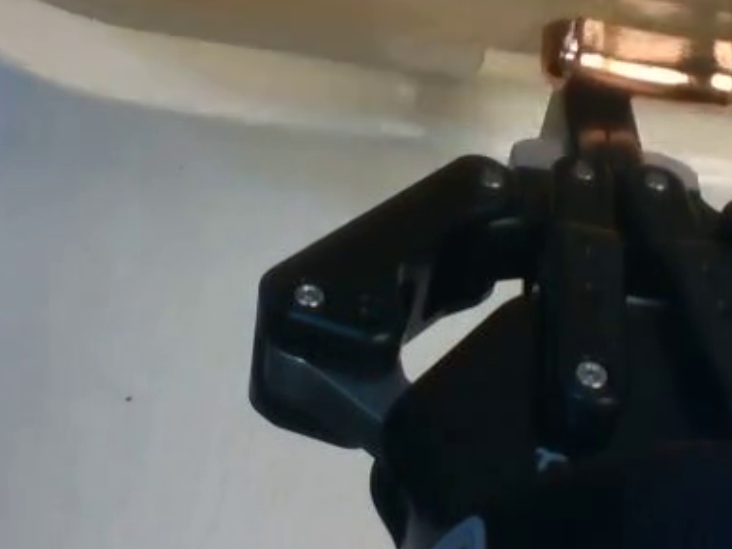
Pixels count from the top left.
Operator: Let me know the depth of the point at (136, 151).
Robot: Somewhere near 45.9 cm.
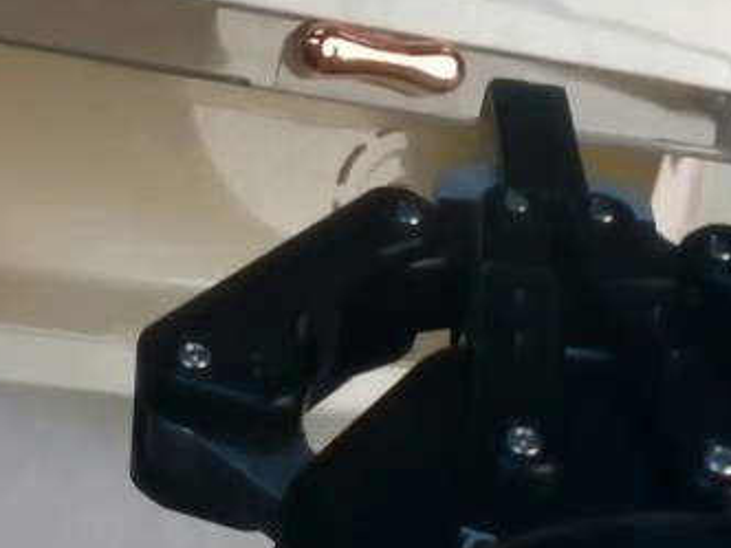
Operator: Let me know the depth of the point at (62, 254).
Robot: Somewhere near 58.7 cm.
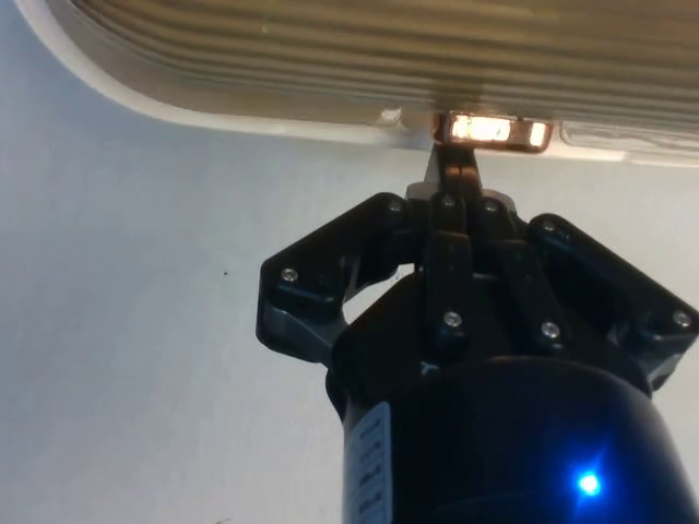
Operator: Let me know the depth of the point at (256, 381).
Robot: Somewhere near 48.8 cm.
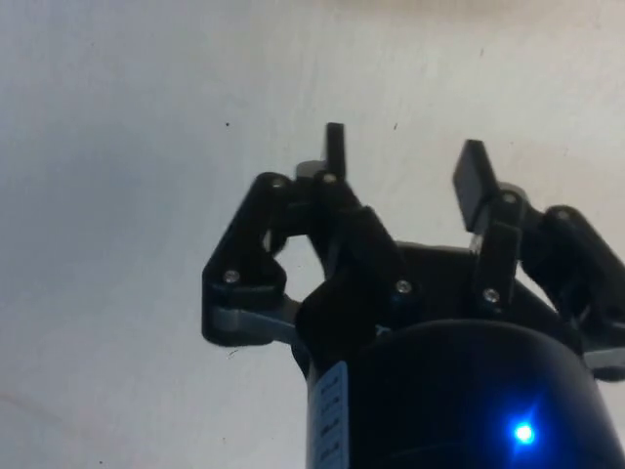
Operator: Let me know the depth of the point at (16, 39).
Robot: Somewhere near 38.1 cm.
